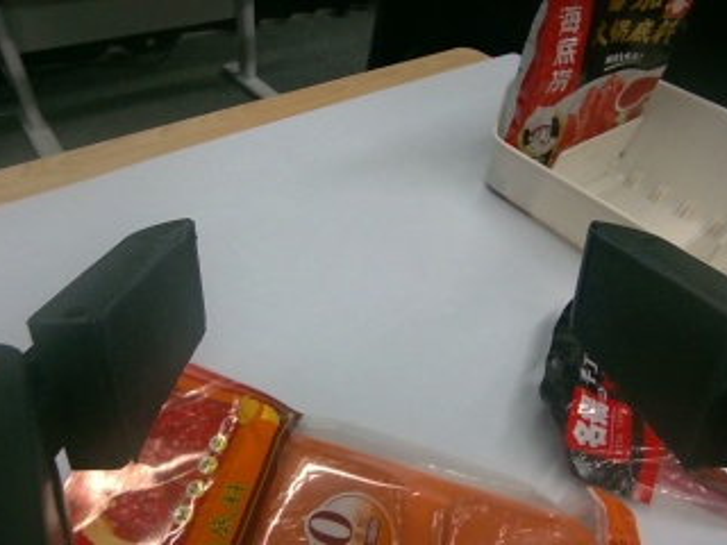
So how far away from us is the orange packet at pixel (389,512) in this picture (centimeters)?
Approx. 21.3 cm
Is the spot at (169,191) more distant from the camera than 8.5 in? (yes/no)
Yes
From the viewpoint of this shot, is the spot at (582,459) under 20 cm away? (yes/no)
No
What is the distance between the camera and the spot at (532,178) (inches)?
Approx. 15.1 in
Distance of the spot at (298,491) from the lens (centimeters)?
Approx. 21.6 cm
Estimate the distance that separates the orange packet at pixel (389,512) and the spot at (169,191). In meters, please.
Approx. 0.286 m
